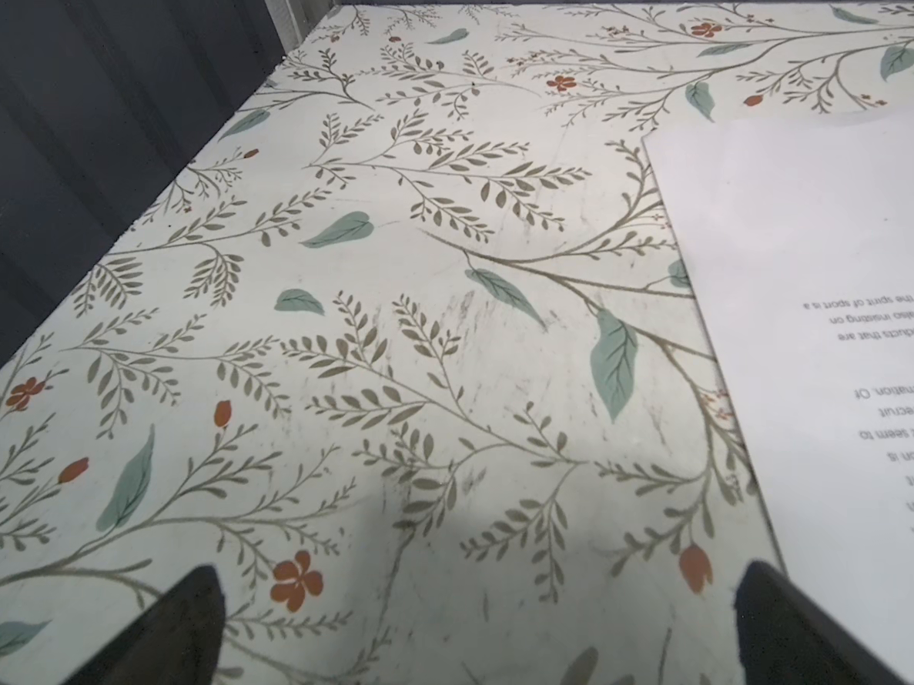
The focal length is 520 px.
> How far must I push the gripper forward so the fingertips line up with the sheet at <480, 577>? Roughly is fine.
~0.03 meters
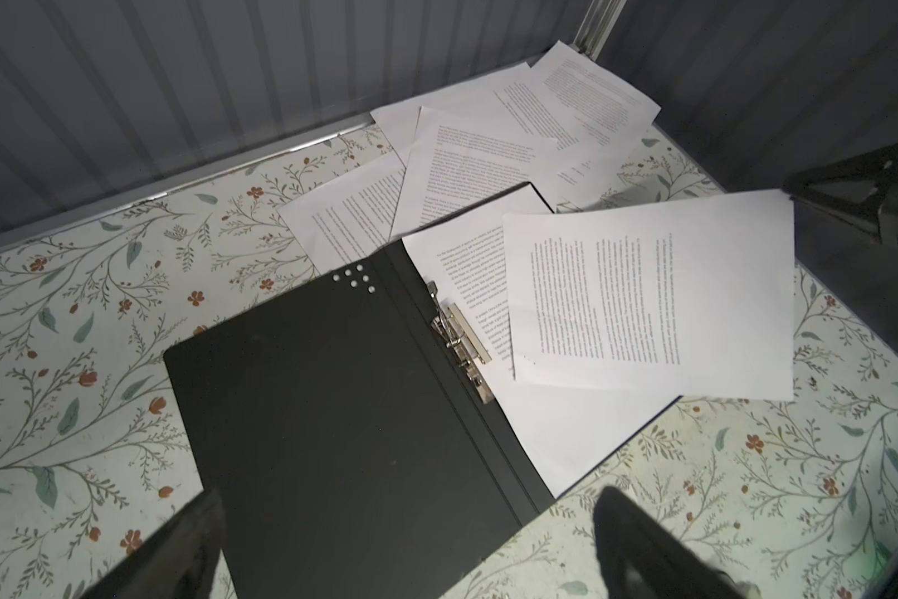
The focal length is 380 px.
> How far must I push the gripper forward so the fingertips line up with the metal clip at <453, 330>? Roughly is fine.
~0.29 meters
